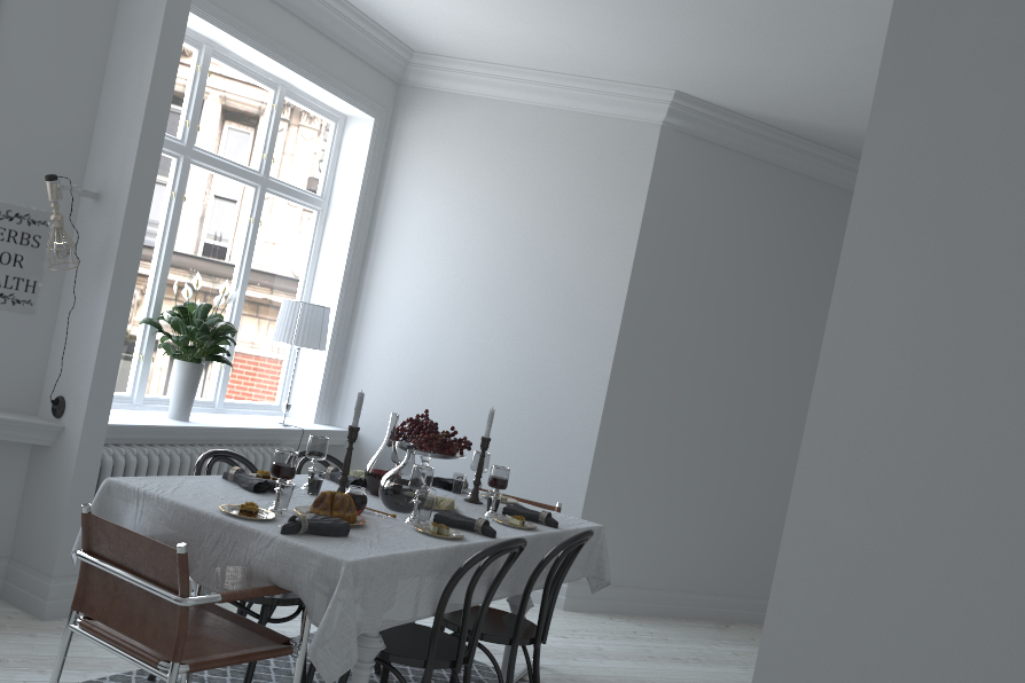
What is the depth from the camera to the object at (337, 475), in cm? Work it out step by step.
Edges: (319, 476), (365, 481)
Actual span across the view ≈ 20.1 cm
Apparent span = sqrt((365 - 319)^2 + (481 - 476)^2) = 46 px
Focal length ≈ 1020 px
Depth = focal length * actual span / apparent span = 1020 * 20.1 / 46 = 445.7 cm
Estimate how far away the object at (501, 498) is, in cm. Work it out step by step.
Edges: (483, 500), (519, 499)
Actual span across the view ≈ 17.1 cm
Apparent span = sqrt((519 - 483)^2 + (500 - 499)^2) = 36 px
Depth = focal length * actual span / apparent span = 1020 * 17.1 / 36 = 484.5 cm
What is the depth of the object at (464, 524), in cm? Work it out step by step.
Edges: (433, 514), (495, 531)
Actual span across the view ≈ 24.6 cm
Apparent span = sqrt((495 - 433)^2 + (531 - 514)^2) = 64 px
Depth = focal length * actual span / apparent span = 1020 * 24.6 / 64 = 392.1 cm
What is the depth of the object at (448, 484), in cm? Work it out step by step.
Edges: (432, 483), (468, 487)
Actual span across the view ≈ 17.3 cm
Apparent span = sqrt((468 - 432)^2 + (487 - 483)^2) = 36 px
Depth = focal length * actual span / apparent span = 1020 * 17.3 / 36 = 490.2 cm
